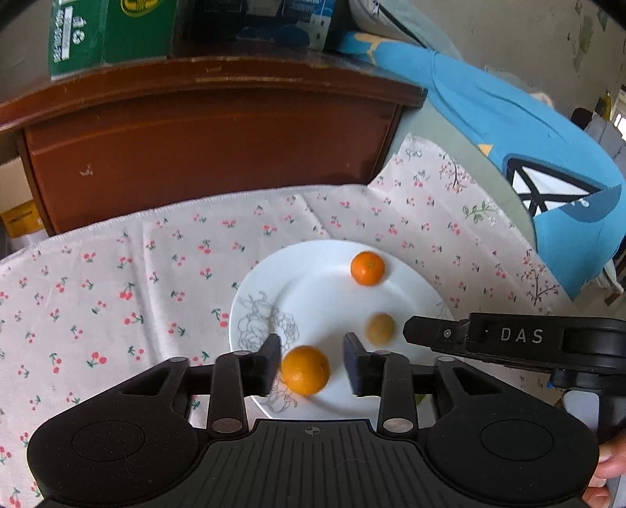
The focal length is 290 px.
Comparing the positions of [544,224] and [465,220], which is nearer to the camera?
[544,224]

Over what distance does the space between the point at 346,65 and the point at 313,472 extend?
1.194ft

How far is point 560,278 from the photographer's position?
227 millimetres

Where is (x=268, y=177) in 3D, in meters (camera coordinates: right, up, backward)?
(-0.056, 0.111, -0.337)

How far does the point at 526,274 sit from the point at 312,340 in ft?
0.801

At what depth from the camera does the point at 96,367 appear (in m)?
0.169

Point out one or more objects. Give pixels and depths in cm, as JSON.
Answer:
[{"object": "cherry-print cloth", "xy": [117, 281], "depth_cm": 22.2}, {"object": "white plate", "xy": [313, 281], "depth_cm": 27.0}]

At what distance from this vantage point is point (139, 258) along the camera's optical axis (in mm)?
244

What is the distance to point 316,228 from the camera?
0.328 meters

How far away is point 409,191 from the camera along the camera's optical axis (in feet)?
1.225

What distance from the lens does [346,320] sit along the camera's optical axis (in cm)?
25.0

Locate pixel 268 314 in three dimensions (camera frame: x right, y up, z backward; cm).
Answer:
(-3.7, -3.6, -23.1)

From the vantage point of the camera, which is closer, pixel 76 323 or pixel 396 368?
pixel 396 368

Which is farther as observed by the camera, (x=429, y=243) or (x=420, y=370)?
(x=429, y=243)

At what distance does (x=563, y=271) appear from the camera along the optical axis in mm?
222

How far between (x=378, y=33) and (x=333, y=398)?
52.9cm

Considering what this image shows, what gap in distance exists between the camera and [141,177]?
0.824 ft

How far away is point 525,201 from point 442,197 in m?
0.111
